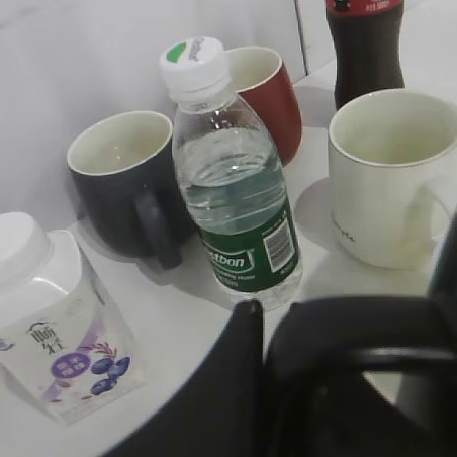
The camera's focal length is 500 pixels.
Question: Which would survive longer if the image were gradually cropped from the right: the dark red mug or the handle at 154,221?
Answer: the handle

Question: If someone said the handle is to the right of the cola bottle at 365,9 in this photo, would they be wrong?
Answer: yes

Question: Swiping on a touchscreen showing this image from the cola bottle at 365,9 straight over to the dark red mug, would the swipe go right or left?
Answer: left

